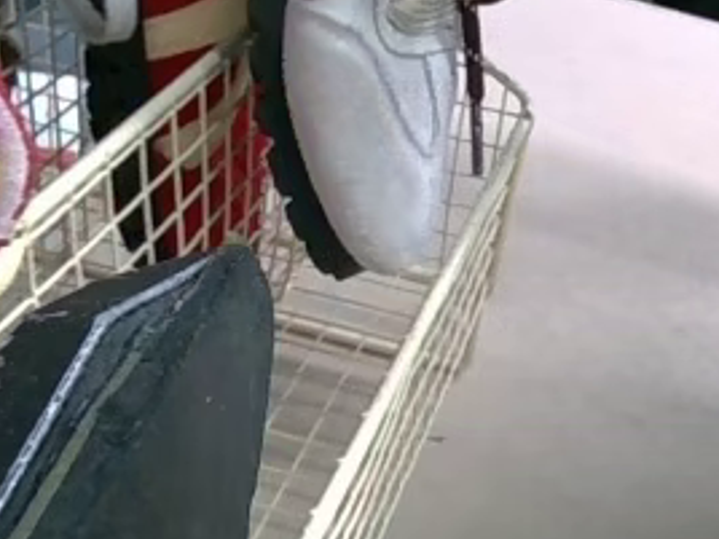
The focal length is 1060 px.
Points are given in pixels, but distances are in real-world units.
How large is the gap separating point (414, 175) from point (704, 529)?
167 millimetres

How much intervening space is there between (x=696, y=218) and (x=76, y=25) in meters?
0.316

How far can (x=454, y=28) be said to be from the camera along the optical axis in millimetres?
242

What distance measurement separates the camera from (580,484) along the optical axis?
1.126 ft

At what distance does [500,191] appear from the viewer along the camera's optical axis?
302 mm

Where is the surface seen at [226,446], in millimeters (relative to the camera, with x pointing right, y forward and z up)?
(-10, 88, -14)

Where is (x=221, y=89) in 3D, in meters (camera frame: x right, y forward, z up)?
(-0.035, 0.283, 0.048)

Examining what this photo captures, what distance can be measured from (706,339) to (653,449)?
0.072m

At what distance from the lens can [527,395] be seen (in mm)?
377

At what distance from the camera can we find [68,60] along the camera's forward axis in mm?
291

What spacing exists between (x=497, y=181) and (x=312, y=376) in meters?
0.111

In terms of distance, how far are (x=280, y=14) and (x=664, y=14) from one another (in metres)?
0.521

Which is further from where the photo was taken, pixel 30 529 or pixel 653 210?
pixel 653 210

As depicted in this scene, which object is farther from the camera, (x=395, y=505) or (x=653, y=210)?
(x=653, y=210)

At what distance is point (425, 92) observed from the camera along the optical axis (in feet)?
0.787

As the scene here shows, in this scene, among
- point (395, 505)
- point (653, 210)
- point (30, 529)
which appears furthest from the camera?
point (653, 210)

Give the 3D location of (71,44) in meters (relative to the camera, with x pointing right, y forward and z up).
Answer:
(-0.074, 0.284, 0.060)

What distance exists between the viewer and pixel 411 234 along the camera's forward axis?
250mm

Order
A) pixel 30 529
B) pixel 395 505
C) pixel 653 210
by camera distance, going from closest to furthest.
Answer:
1. pixel 30 529
2. pixel 395 505
3. pixel 653 210

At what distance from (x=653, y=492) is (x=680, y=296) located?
0.116m

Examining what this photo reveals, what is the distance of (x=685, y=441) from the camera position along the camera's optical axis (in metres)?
0.362

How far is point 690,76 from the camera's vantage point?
23.96 inches
